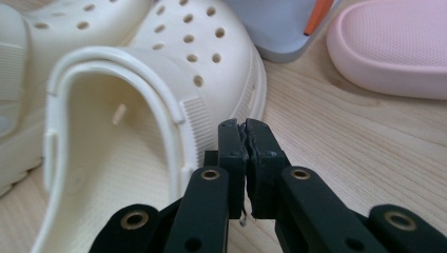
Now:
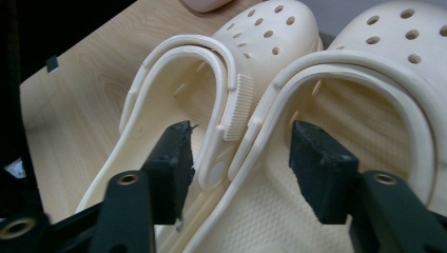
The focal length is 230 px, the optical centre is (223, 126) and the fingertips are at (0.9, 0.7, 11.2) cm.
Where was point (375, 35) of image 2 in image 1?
[162, 23]
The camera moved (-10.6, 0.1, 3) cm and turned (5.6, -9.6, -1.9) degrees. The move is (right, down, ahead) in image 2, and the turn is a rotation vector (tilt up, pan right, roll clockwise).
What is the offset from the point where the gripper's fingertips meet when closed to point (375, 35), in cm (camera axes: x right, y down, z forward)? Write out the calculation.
In image 1: (162, 23)
Lens distortion: small
Corrected for the turn = (162, 23) rotated by (-5.6, 9.6, 1.9) degrees = (206, 50)
Shift in x = 206 − 375 = -169 px
Pixels from centre = 206 − 223 = -17 px
Depth = (focal length × move right − pixels from centre × move ahead) ÷ shift = (230 × (-10.6) − (-17) × 3) ÷ (-169) = (-2438 − (-51)) ÷ (-169) = -2387 ÷ (-169) = 14.1 cm
Right of the camera ≈ 9.5 cm
Down from the camera ≈ -5.6 cm
From the fingertips = (right, down, depth) − fingertips = (9.5, -5.6, 14.1) − (0.9, 0.7, 11.2) = (8.6, -6.3, 2.9) cm
If I closed now, would that point be between the fingertips? no
